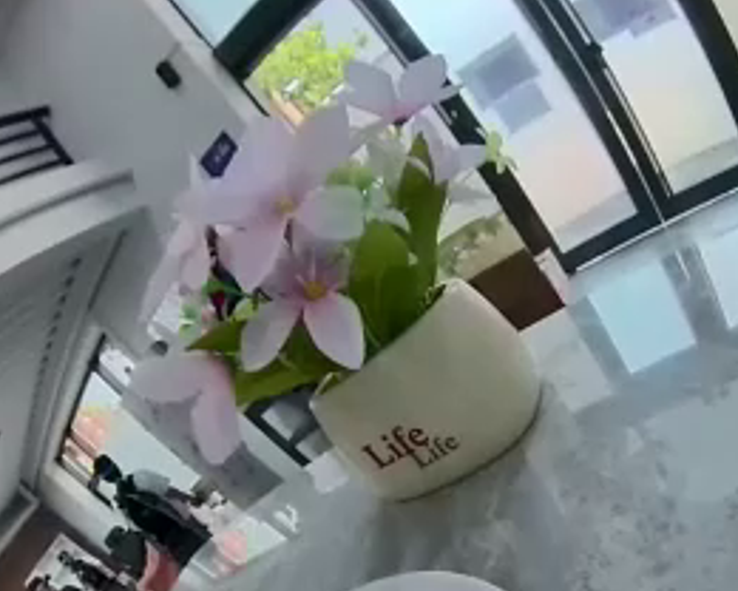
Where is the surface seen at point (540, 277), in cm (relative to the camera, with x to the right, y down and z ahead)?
(91.3, -14.1, 232.1)

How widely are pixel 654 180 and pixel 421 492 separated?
113.99 inches

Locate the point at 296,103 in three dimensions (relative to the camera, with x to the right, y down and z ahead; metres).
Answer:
(-0.521, -1.279, 3.154)

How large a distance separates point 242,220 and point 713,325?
0.202m

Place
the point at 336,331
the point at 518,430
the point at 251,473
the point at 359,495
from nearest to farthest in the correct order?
the point at 336,331, the point at 518,430, the point at 359,495, the point at 251,473

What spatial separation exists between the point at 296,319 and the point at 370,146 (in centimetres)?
7.7

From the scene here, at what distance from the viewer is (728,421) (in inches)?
4.13

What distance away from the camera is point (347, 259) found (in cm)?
18.0

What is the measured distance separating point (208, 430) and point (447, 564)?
110 mm

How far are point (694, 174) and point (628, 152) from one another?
1.449 feet

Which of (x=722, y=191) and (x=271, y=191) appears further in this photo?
(x=722, y=191)

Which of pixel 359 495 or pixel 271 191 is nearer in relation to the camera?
pixel 271 191

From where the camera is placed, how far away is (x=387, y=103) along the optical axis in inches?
8.32

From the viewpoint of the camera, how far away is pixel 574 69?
244.9 centimetres

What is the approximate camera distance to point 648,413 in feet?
0.457

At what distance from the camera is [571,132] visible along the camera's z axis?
2.557 m

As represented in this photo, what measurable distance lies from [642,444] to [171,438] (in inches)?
159.23

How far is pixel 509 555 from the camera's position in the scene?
130 mm

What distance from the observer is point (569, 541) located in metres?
0.114

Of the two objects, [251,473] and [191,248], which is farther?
[251,473]

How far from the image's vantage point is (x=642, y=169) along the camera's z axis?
7.953 feet

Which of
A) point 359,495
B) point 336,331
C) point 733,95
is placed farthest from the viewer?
point 733,95

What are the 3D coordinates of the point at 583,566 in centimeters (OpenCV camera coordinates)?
(6.2, 8.1, 10.1)
